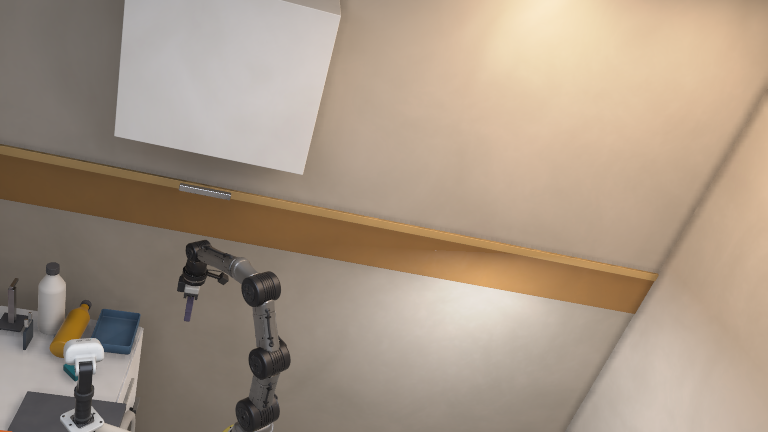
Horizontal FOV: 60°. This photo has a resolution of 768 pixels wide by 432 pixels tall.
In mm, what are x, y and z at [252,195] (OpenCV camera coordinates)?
(-417, -65, 2094)

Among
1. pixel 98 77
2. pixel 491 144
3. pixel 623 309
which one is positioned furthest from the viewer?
pixel 623 309

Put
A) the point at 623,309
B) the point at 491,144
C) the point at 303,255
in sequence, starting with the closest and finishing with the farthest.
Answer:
1. the point at 491,144
2. the point at 303,255
3. the point at 623,309

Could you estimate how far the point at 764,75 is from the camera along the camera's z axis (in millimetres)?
2025

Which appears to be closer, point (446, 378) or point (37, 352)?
point (37, 352)

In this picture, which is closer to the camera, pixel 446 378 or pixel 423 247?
pixel 423 247

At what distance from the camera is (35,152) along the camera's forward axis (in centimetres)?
196.3

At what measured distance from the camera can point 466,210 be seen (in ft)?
7.204

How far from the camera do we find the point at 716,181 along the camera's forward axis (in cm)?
219.2

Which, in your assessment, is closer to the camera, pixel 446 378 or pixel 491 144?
pixel 491 144

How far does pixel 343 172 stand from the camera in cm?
208.7

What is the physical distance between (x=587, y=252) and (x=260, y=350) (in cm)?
124.8

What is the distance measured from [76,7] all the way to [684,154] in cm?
187.6

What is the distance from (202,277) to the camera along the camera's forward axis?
1.848m

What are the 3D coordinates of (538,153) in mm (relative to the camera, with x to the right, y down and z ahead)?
(493, -199, 2105)

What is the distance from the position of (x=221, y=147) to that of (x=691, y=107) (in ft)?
4.707

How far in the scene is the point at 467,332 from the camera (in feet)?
8.113

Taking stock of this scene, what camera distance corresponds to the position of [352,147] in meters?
2.044

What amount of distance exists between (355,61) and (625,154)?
36.42 inches

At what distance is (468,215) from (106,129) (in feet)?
3.807

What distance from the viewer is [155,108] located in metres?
1.692

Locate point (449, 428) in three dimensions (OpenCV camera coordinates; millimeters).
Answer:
(272, 882, 2741)

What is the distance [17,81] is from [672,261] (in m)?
2.174
